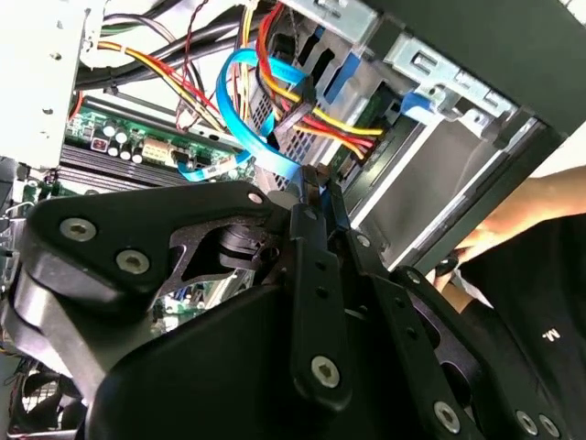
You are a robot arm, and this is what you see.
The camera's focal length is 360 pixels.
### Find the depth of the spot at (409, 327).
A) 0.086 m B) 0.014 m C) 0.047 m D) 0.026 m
A) 0.086 m

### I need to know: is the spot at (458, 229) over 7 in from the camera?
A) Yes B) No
A) Yes

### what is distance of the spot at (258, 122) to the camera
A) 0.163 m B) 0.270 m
B) 0.270 m

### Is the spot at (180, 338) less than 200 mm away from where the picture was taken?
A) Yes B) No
A) Yes

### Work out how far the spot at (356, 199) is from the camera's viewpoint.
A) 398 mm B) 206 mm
B) 206 mm

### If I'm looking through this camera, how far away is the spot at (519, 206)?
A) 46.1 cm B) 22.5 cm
A) 46.1 cm

